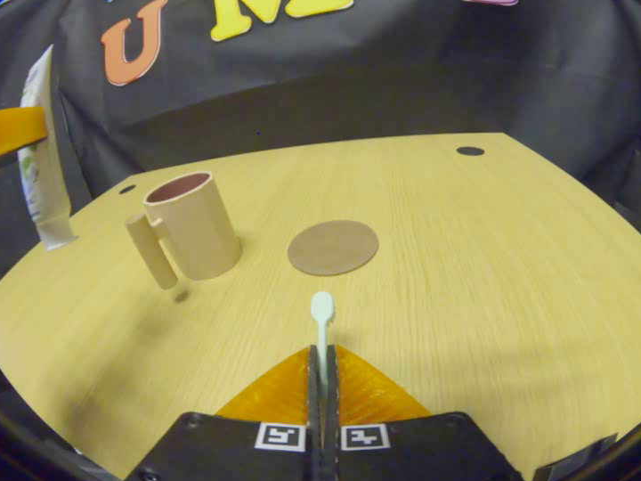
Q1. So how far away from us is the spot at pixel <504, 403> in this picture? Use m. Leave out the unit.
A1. 0.122

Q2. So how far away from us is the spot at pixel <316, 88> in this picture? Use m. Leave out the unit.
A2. 0.584

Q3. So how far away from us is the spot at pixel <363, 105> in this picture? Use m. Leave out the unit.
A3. 0.597

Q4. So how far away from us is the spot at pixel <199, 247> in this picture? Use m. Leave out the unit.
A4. 0.271

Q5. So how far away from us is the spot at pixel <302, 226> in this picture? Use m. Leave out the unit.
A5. 0.355

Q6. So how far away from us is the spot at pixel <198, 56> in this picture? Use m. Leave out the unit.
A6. 0.571

